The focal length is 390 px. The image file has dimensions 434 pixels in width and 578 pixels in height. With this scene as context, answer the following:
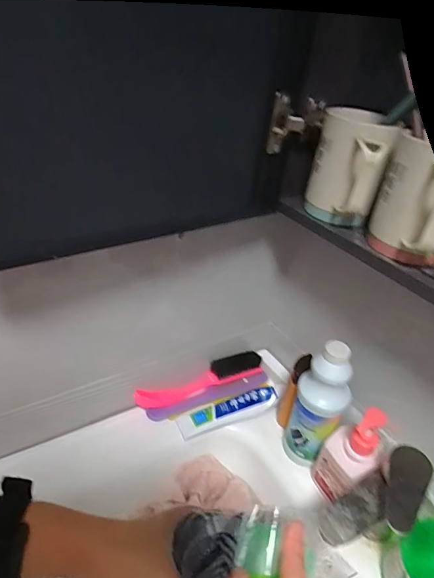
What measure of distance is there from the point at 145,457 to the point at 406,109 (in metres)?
0.54

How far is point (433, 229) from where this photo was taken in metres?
0.32

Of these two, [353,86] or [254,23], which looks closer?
[254,23]

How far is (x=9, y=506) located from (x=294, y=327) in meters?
0.51

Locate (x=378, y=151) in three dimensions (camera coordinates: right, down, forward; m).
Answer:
(0.147, -0.125, 0.350)

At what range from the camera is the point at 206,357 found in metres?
0.64

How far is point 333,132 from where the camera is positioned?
15.10 inches

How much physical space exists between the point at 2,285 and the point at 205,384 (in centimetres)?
35.2

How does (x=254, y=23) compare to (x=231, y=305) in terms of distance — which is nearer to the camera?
(x=254, y=23)

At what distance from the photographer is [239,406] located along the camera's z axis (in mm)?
601

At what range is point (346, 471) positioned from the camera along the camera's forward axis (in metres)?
0.47

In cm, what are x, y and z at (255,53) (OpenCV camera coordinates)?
(3.1, -18.9, 30.8)

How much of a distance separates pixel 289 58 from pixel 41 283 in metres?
0.33

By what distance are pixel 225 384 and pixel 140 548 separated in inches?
15.00

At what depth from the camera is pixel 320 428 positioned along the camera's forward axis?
498 mm

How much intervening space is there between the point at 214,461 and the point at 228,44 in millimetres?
525

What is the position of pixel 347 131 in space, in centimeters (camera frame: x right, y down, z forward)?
(12.5, -15.2, 37.2)

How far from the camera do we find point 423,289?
343 millimetres

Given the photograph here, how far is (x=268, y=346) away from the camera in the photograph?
695 mm

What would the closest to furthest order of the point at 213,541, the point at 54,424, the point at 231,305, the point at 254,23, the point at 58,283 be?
the point at 213,541, the point at 254,23, the point at 58,283, the point at 54,424, the point at 231,305

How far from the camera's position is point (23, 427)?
495 mm

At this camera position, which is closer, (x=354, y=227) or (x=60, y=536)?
(x=60, y=536)

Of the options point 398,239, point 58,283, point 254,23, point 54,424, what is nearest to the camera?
point 254,23
